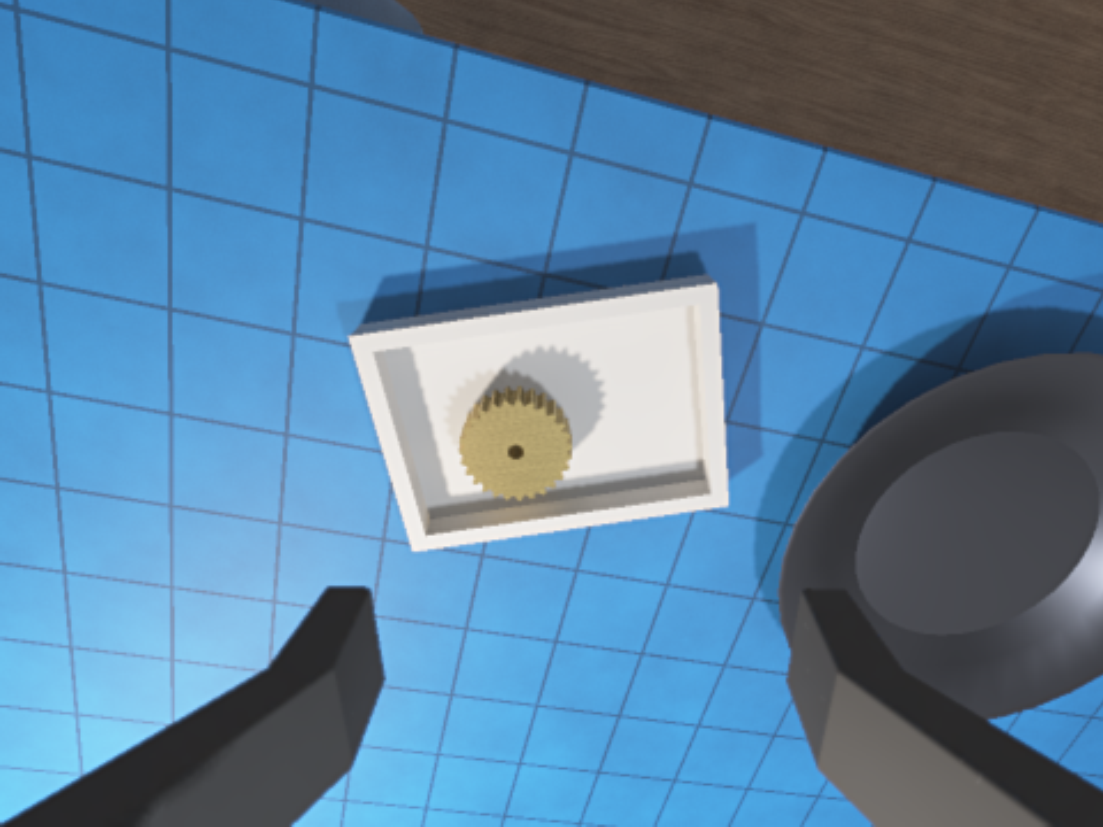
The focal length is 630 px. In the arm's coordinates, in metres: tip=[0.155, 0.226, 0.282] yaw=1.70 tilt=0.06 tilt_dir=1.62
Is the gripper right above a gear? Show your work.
Gear: pixel (508, 428)
Spot straight below the gripper: (562, 316)
Error right in the image ≈ -0.025 m
Error up in the image ≈ -0.046 m
Image right, in the arm's axes = (cos(yaw), sin(yaw)) = (cos(1.70), sin(1.70)) = (-0.129, 0.992)
Image up, in the arm's axes = (-sin(yaw), cos(yaw)) = (-0.992, -0.129)
Move = error right × image right + error up × image up = -0.025 × (-0.129, 0.992) + (-0.046) × (-0.992, -0.129) = (0.049, -0.019) m
Goal = tip + move = (0.155, 0.226) + (0.049, -0.019) = (0.204, 0.207) m
Distance to move = √(0.049² + (-0.019)²) = 0.053 m
Lined up (within 0.02 m)? 0.053 ≥ 0.02, so no
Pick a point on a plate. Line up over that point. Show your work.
Plate: pixel (1005, 529)
Spot straight below the gripper: (562, 316)
Error right in the image ≈ 0.236 m
Error up in the image ≈ -0.121 m
Image right, in the arm's axes = (cos(yaw), sin(yaw)) = (cos(1.70), sin(1.70)) = (-0.129, 0.992)
Image up, in the arm's axes = (-sin(yaw), cos(yaw)) = (-0.992, -0.129)
Move = error right × image right + error up × image up = 0.236 × (-0.129, 0.992) + (-0.121) × (-0.992, -0.129) = (0.090, 0.250) m
Goal = tip + move = (0.155, 0.226) + (0.090, 0.250) = (0.245, 0.476) m
Distance to move = √(0.090² + 0.250²) = 0.266 m
Already lined up (within 0.02 m)? 0.266 ≥ 0.02, so no
